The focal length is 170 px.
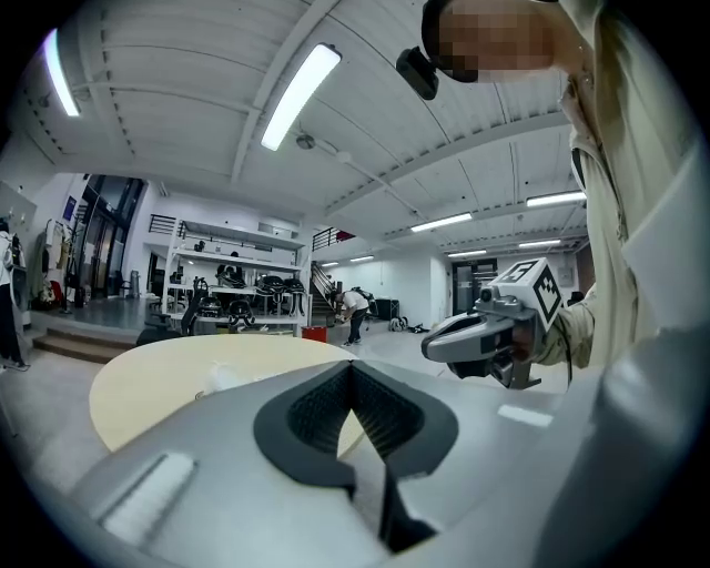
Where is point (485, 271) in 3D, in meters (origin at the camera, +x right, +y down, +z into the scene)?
(4.593, -0.391, 4.935)

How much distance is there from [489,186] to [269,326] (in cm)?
448.6

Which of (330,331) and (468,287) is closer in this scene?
(330,331)

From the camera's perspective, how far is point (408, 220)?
3.754 metres

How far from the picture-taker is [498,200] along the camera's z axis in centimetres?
245.1

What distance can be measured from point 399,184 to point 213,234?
311.4 centimetres

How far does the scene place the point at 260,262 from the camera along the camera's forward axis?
2.193 metres

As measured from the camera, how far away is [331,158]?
2021 millimetres

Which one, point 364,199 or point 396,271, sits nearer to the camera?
point 364,199

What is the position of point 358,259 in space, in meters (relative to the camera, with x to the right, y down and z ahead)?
(0.208, -0.845, 5.970)

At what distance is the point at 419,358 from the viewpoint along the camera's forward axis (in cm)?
285.1

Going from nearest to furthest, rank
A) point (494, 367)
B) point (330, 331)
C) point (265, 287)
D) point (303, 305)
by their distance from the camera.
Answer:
point (494, 367), point (265, 287), point (303, 305), point (330, 331)

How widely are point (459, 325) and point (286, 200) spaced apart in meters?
3.496

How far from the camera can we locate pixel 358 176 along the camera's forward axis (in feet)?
7.911

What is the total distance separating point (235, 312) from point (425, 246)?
5095mm

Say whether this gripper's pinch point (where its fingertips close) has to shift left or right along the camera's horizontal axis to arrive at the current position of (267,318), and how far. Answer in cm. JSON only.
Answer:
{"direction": "left", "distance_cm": 126.4}

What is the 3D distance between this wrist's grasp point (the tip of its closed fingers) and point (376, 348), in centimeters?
360.2

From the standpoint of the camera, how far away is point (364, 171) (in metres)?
2.109

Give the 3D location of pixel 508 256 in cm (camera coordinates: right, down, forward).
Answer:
(535.5, -88.5, 451.6)

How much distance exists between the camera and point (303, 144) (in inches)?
54.03

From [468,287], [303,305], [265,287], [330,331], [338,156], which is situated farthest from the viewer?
[468,287]

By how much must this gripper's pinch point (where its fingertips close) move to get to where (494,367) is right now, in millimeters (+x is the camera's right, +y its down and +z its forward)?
(168, 53, 49)

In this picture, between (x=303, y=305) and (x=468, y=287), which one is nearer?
(x=303, y=305)

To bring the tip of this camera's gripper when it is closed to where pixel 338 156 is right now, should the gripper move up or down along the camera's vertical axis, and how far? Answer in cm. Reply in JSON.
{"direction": "up", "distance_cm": 150.2}

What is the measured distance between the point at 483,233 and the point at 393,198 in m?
3.164

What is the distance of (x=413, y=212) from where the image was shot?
11.074ft

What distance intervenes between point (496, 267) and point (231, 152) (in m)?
7.408
